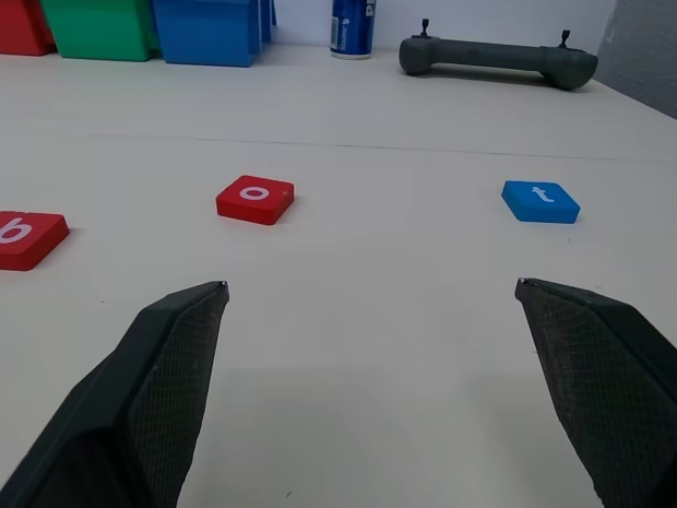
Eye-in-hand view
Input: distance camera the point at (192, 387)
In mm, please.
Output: 78 mm.
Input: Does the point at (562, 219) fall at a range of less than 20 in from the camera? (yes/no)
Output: Yes.
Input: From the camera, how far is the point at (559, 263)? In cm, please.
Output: 19.8 cm.
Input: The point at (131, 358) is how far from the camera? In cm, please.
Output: 6.5 cm.
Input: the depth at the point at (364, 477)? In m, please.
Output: 0.108 m.
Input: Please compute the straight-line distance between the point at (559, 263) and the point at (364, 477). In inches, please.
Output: 5.5 in.
